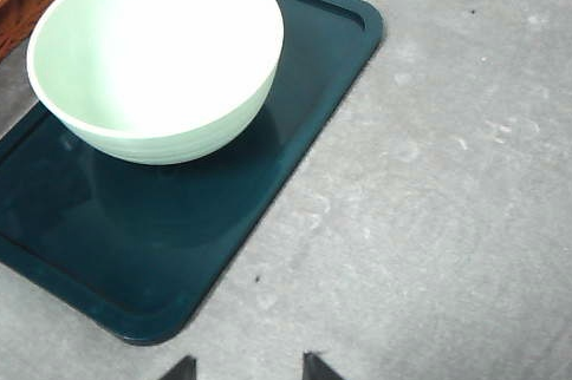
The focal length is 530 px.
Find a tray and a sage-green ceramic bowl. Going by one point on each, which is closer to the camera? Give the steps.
Tray: at (131, 242), depth ≈ 29.0 cm
Sage-green ceramic bowl: at (155, 56), depth ≈ 33.2 cm
Compare the depths: 29.0 < 33.2
Answer: tray
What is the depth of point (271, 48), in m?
0.279
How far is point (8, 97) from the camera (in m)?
0.350
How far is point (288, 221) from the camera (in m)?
0.294
